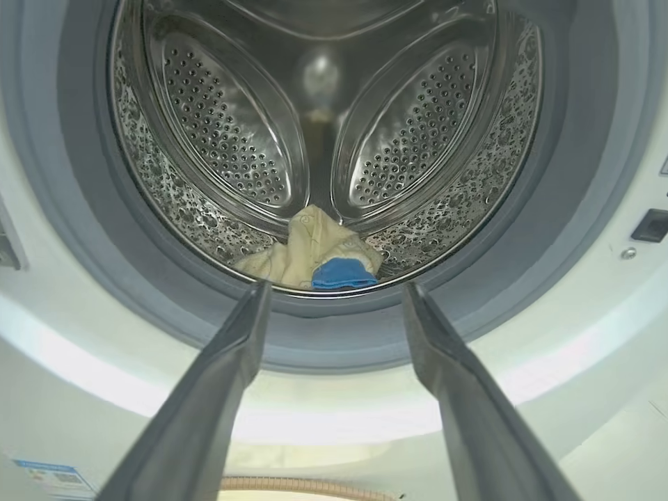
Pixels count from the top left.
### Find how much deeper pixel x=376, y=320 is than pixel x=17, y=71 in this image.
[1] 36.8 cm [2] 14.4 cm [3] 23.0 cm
2

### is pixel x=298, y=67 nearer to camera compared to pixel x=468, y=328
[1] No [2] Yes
1

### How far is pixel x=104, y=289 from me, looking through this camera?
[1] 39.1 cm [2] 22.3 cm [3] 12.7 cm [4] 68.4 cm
2

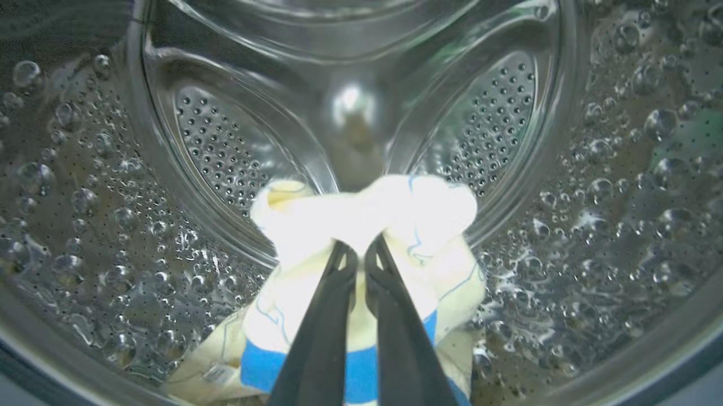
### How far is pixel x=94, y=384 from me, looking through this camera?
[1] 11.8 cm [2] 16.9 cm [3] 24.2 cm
1

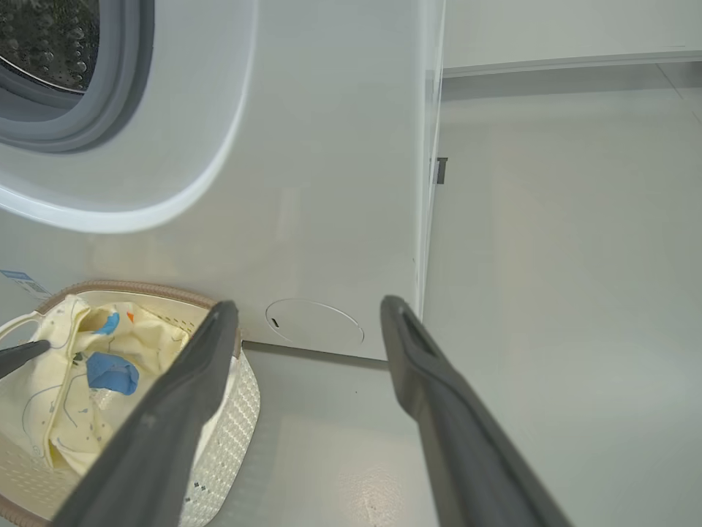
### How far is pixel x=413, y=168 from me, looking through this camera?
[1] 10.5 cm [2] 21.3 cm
2

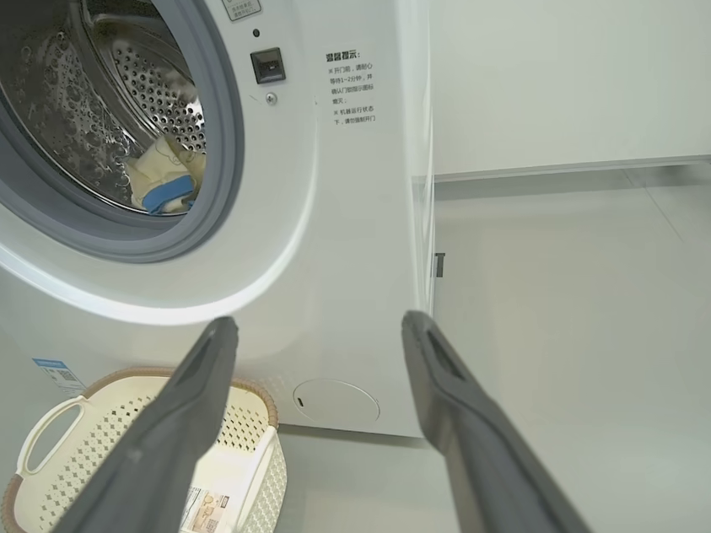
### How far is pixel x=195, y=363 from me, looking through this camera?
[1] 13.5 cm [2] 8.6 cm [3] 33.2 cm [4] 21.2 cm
2

